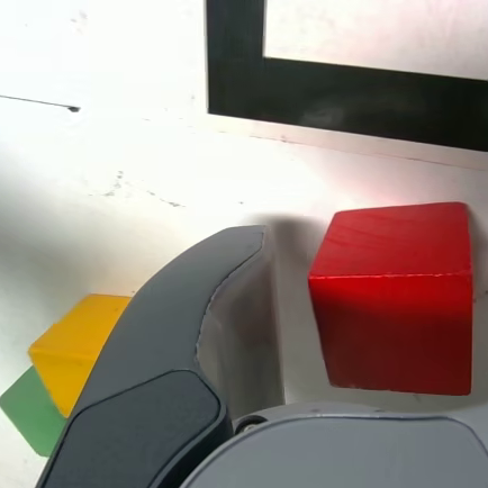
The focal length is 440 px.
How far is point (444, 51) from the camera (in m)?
0.112
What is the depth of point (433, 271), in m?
0.103
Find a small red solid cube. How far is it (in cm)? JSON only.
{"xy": [394, 296], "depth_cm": 10.6}
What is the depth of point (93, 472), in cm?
6.2
